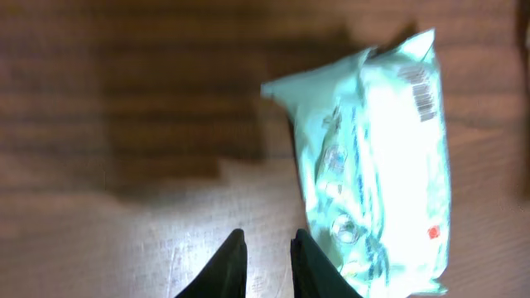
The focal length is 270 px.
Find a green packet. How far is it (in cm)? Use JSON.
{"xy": [363, 103], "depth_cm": 10.0}
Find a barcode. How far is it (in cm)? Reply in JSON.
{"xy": [412, 73], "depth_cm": 10.8}
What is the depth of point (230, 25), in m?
0.11
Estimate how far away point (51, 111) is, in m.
0.10
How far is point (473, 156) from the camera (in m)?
0.15
